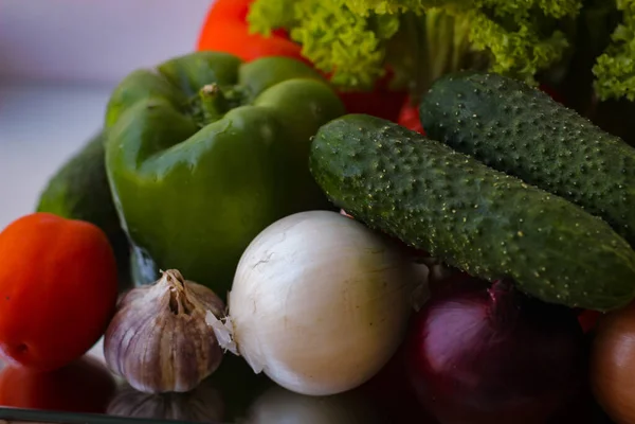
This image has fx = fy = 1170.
### Depth reading at the white onion at (x=320, y=302), in centimeters?
About 41 centimeters.

### Teleop here, how wide is the bell pepper stem so I can set the jaws, in centimeters?
About 1 centimeter.

### Looking at this photo, what's the depth of the green bell pepper at (x=213, y=158), in centimeters?
About 45 centimeters.

